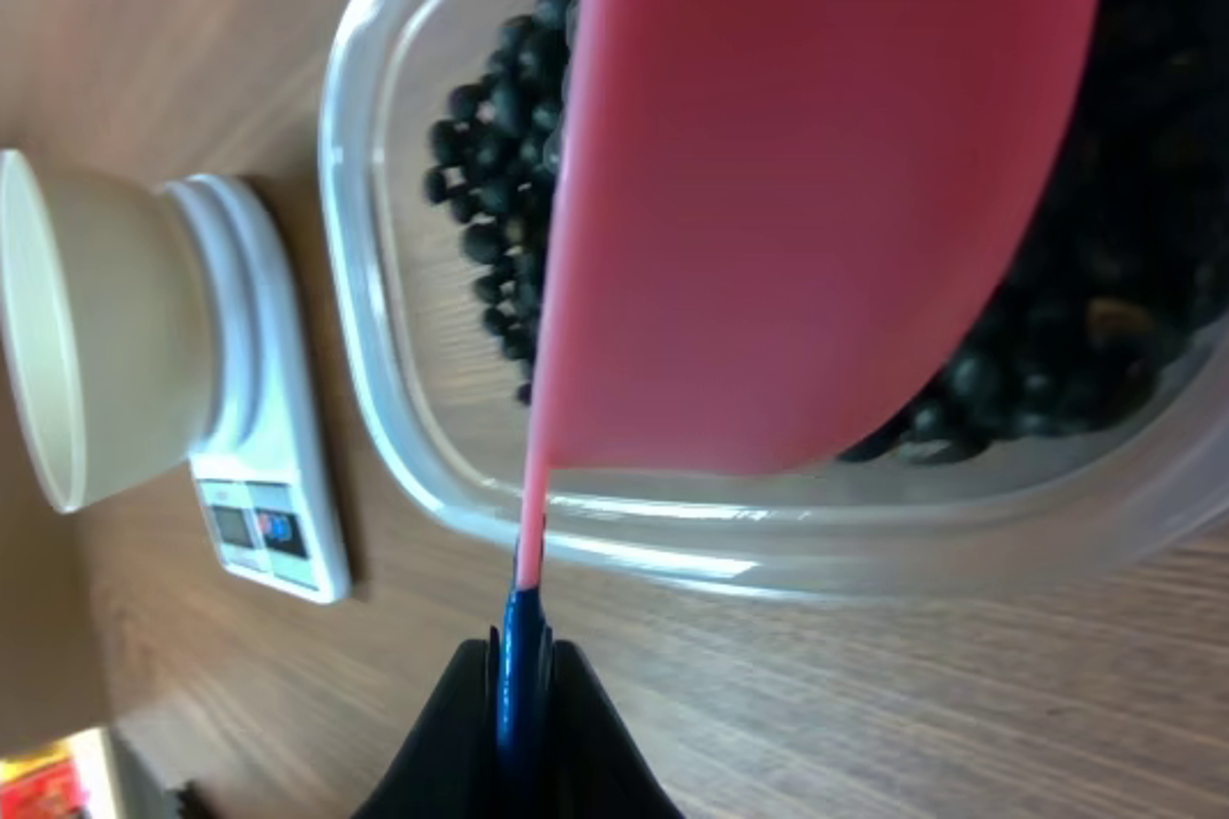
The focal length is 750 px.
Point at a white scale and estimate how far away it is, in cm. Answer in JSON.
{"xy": [258, 463], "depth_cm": 37.2}
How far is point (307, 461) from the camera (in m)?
0.344
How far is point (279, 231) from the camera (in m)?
0.363
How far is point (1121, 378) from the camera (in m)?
0.109
